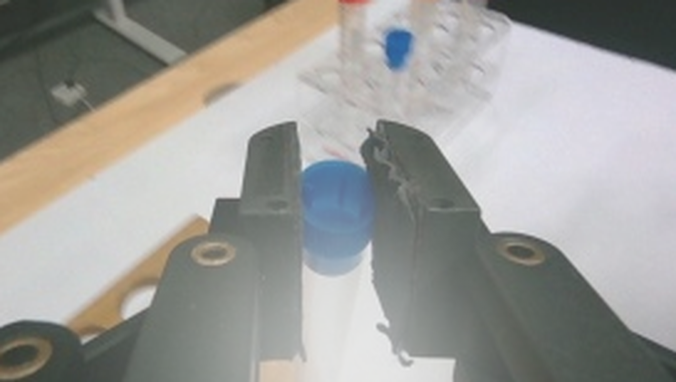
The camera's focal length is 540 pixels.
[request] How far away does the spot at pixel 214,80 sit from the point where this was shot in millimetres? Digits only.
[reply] 510
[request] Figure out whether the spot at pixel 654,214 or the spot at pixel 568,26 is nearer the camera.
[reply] spot at pixel 654,214
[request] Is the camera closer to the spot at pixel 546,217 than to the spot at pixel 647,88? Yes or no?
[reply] Yes
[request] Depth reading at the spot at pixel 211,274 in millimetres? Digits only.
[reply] 67
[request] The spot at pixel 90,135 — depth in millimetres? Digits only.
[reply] 450
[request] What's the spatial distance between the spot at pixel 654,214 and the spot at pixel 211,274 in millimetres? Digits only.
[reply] 376
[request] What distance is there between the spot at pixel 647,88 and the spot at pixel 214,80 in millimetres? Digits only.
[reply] 382
